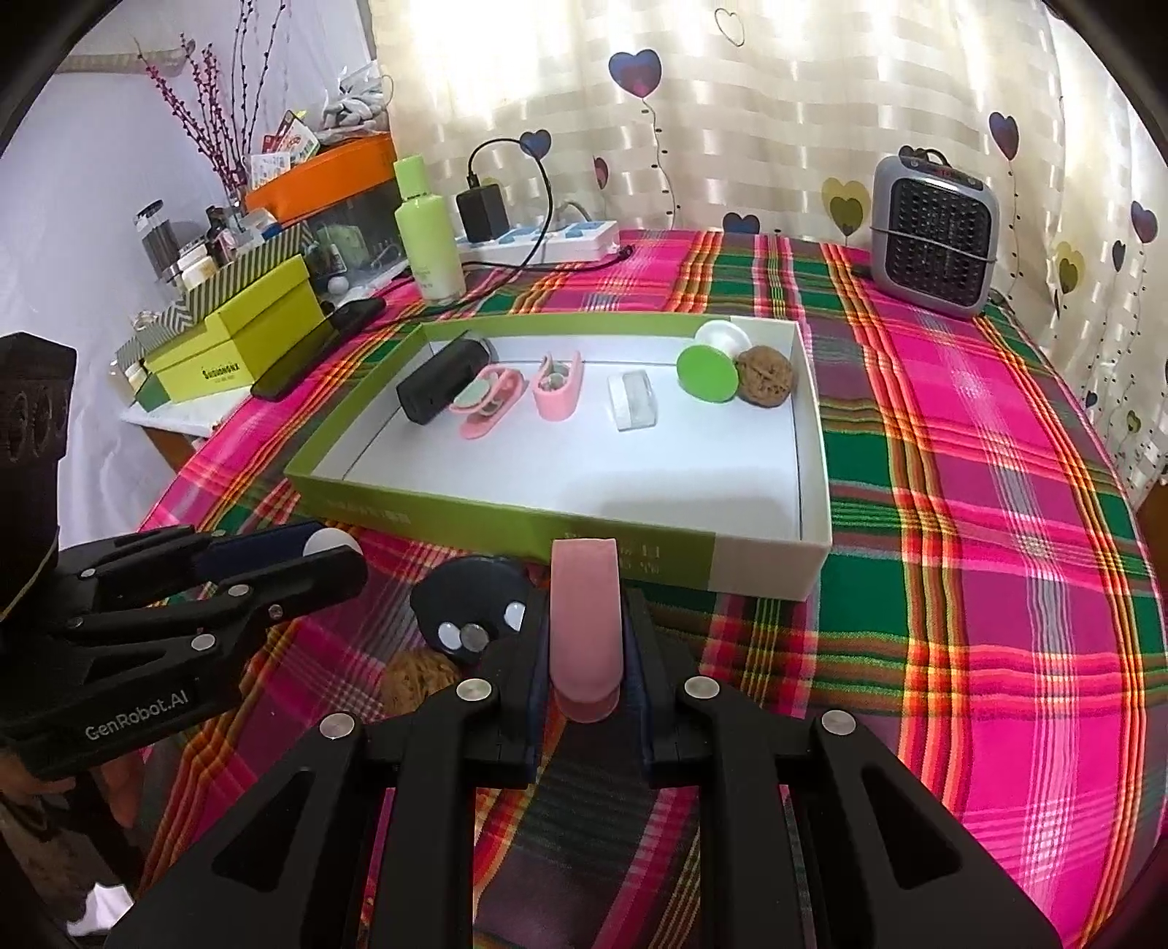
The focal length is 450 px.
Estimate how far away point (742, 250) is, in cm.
39.4
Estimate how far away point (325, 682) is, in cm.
15.2
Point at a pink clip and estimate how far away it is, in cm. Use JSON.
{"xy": [557, 383], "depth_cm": 24.5}
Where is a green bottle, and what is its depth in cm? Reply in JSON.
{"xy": [423, 222], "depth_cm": 33.7}
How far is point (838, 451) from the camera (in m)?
0.191
